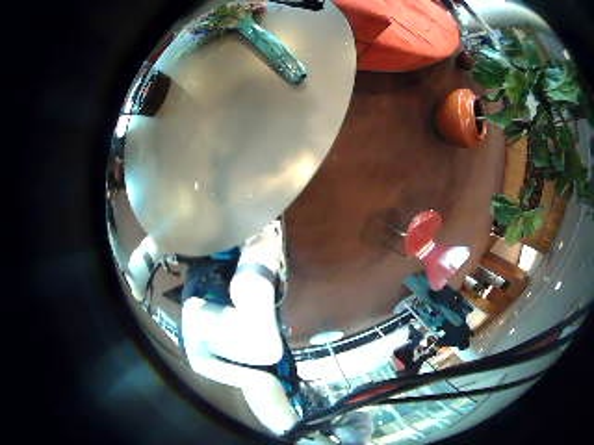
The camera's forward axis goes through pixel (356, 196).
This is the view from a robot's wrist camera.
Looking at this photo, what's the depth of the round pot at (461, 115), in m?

Approximately 0.934 m

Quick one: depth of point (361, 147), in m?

Approximately 1.076 m

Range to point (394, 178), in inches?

Approximately 51.1 in

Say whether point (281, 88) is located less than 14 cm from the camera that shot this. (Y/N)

N

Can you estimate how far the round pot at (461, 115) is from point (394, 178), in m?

Approximately 0.869 m

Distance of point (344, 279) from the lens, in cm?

Approximately 142.5 cm

